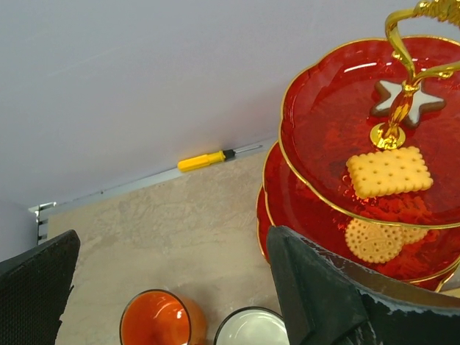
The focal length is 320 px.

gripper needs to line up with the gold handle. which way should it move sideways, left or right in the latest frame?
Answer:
right
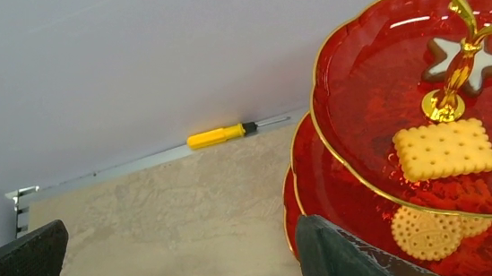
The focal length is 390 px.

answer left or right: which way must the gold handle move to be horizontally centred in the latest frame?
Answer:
left
